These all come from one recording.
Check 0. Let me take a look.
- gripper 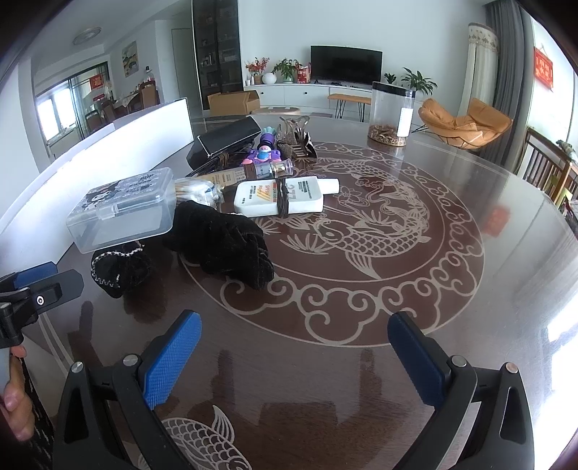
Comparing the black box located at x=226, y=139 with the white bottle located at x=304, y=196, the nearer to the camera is the white bottle.
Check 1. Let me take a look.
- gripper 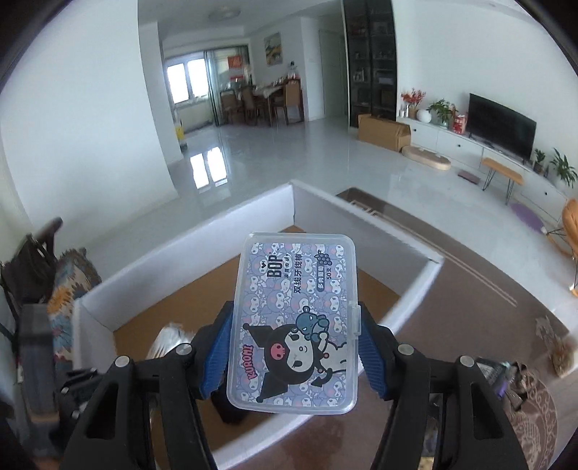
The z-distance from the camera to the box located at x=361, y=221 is 33 cm.
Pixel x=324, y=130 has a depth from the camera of 318 cm.
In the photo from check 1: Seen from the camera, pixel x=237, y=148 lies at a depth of 292 cm.
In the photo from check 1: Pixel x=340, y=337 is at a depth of 9 cm.
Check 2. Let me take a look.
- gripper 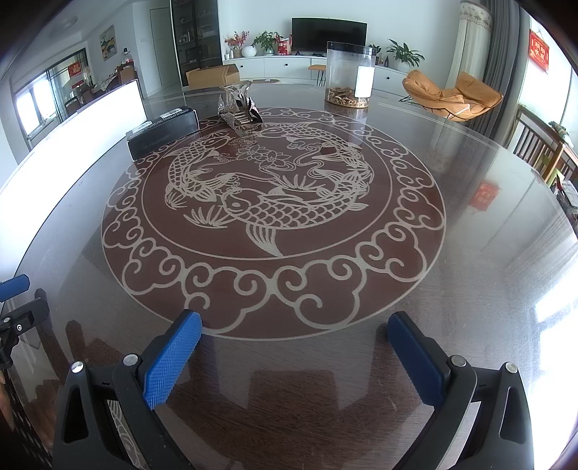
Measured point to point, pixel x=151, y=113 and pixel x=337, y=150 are 45 cm apart.
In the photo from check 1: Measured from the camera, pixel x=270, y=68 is 364 cm away.
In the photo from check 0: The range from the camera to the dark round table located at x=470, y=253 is 17 cm.
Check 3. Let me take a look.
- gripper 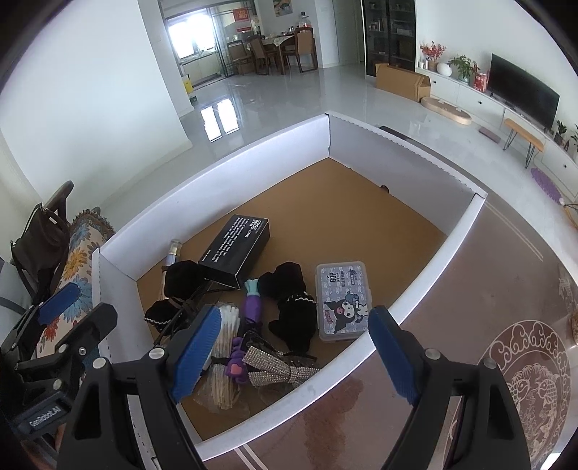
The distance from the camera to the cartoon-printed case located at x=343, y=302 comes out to 25 cm.
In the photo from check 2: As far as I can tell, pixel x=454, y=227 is 15 cm from the camera.
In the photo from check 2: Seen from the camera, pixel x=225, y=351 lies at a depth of 10 cm.
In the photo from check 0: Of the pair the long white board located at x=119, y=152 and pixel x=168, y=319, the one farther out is the long white board located at x=119, y=152.
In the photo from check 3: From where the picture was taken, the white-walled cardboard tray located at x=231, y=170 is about 33 cm away.
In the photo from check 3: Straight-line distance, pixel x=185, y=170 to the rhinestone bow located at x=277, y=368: 185 cm.
